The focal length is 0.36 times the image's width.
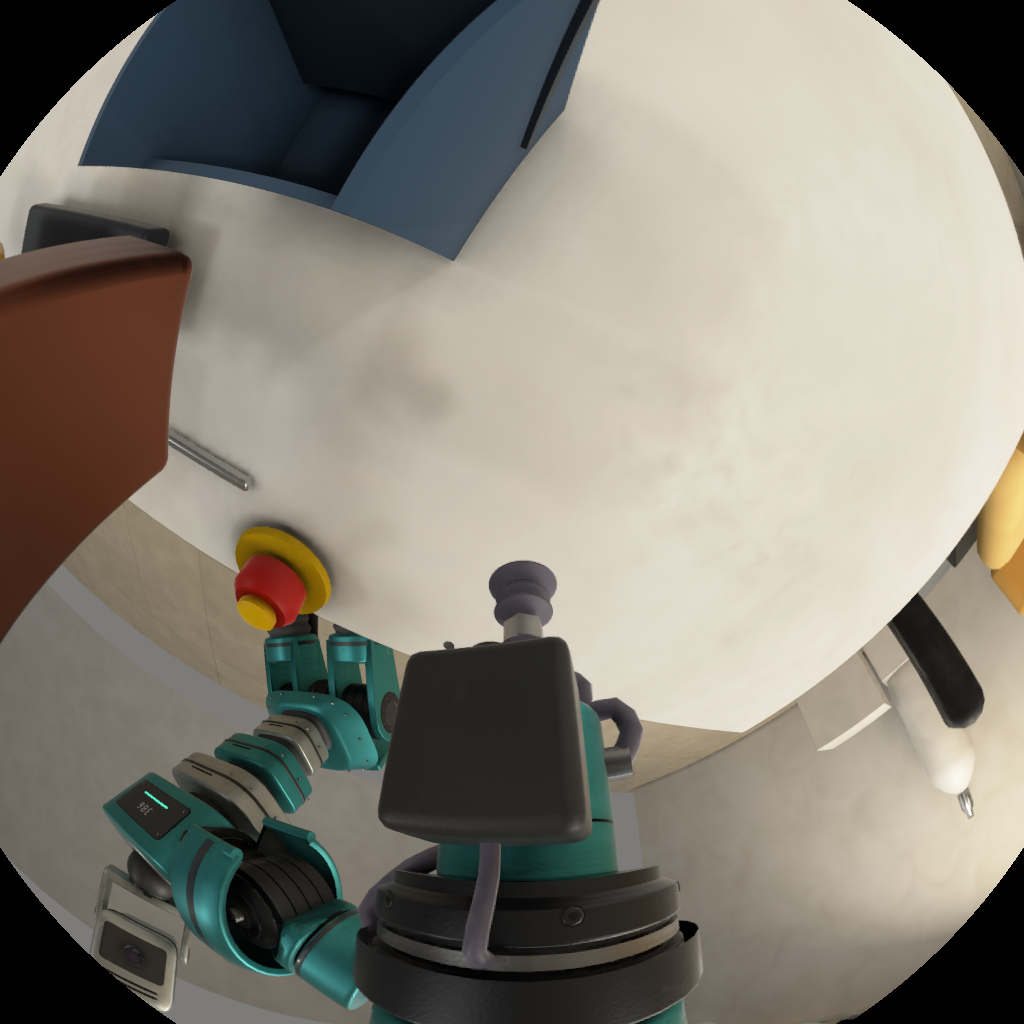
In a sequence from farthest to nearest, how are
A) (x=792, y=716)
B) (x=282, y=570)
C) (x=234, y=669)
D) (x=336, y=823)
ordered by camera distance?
(x=336, y=823)
(x=792, y=716)
(x=234, y=669)
(x=282, y=570)

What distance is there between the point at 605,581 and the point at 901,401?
29.8cm

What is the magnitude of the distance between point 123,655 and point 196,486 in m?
4.976

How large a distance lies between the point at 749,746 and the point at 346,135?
4067 millimetres

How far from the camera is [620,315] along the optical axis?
163mm

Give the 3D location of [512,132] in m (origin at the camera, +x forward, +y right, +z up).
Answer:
(0.077, 0.000, 0.128)

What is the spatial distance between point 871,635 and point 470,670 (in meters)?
0.650

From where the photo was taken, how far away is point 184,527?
24.1cm

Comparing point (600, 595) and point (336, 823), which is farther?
point (336, 823)

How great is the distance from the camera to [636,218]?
0.133 meters

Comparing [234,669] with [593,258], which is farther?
[234,669]

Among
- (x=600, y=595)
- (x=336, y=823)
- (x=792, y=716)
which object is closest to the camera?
(x=600, y=595)

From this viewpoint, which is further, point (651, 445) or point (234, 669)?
point (234, 669)

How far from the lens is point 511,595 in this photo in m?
0.117

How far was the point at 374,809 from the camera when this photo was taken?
2.982 m

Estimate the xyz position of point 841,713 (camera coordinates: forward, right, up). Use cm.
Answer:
(143.0, 211.1, -129.1)

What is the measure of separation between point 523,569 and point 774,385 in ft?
0.626

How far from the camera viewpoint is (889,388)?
0.164 metres

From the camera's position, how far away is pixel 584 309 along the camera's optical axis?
0.531 ft

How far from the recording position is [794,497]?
8.66 inches

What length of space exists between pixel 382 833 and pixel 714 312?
187.15 inches

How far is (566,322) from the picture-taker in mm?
166

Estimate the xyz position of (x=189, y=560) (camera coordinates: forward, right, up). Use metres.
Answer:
(1.351, -1.629, -0.245)
